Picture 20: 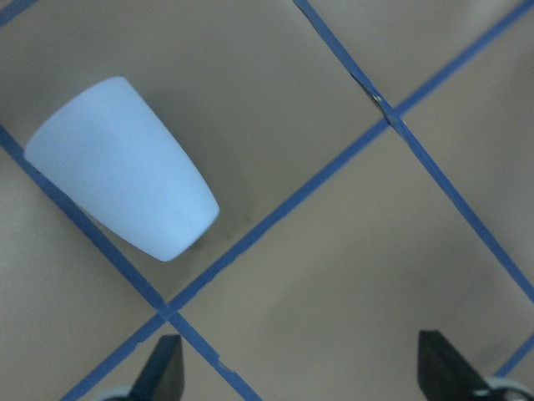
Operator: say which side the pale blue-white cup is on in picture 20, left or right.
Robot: left
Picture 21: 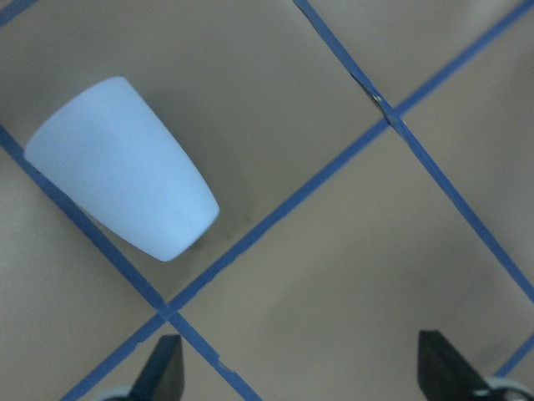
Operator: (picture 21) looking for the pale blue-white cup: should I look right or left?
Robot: left
